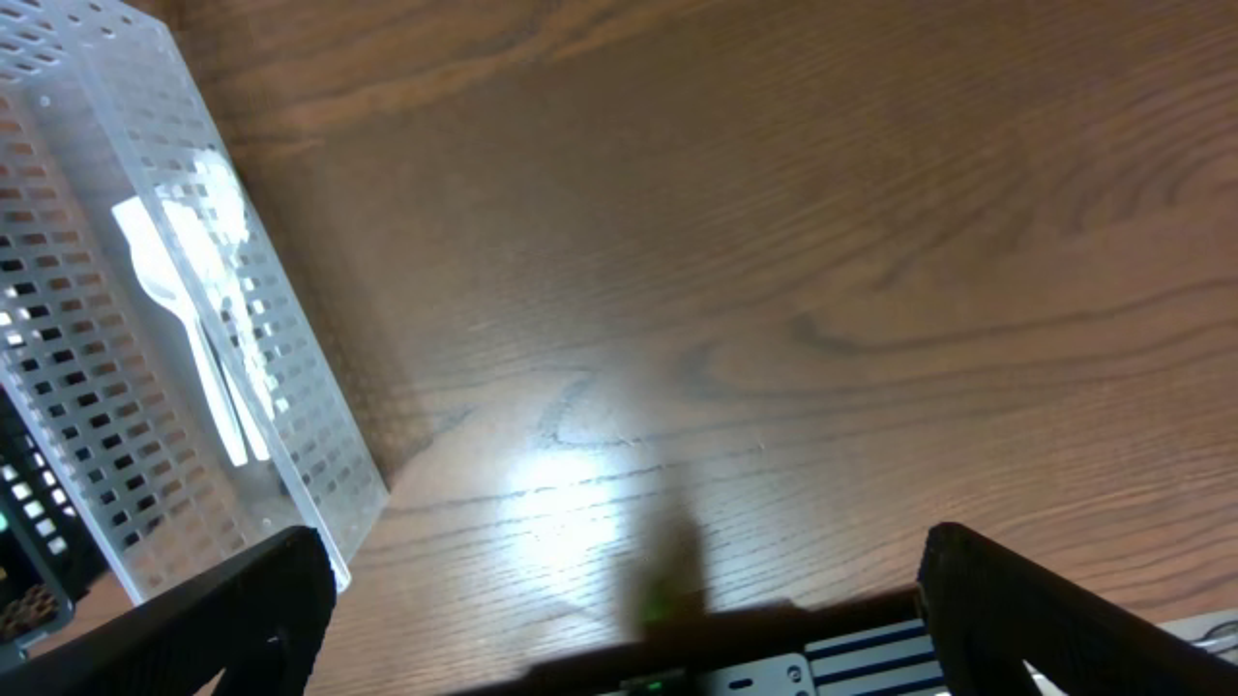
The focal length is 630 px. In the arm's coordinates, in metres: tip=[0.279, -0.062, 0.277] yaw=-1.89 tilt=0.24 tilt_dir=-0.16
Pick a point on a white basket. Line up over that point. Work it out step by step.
White basket: pixel (97, 39)
Going straight down, the gripper lands at: (634, 311)
Gap right in the picture ≈ -0.255 m
Gap up in the picture ≈ 0.139 m
Picture right, in the arm's axes = (cos(yaw), sin(yaw)) = (cos(-1.89), sin(-1.89)) = (-0.314, -0.949)
Picture up, in the arm's axes = (-sin(yaw), cos(yaw)) = (0.949, -0.314)
Move = gap right · picture right + gap up · picture up = -0.255 · (-0.314, -0.949) + 0.139 · (0.949, -0.314) = (0.212, 0.198) m
Target = tip + move = (0.279, -0.062) + (0.212, 0.198) = (0.491, 0.136) m
Distance to move = √(0.212² + 0.198²) = 0.290 m
Lined up before moving (within 0.02 m)? 0.290 ≥ 0.02, so no
